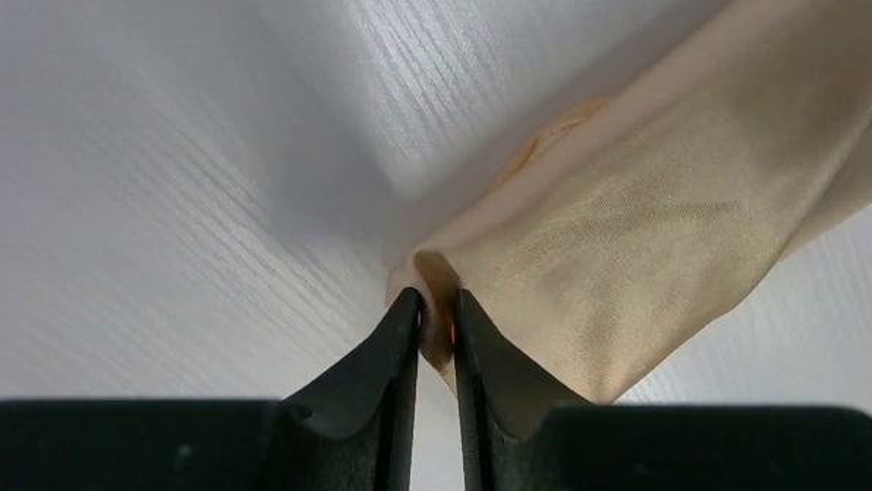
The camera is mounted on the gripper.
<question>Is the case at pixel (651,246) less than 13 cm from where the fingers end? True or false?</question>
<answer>true</answer>
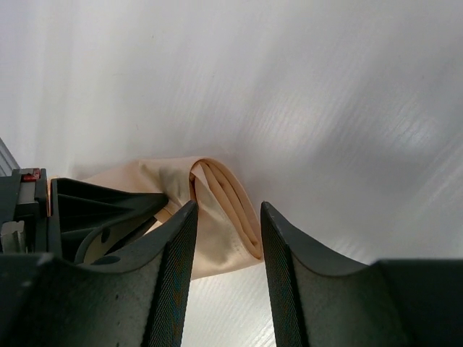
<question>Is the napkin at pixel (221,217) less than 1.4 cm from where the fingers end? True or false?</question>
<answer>false</answer>
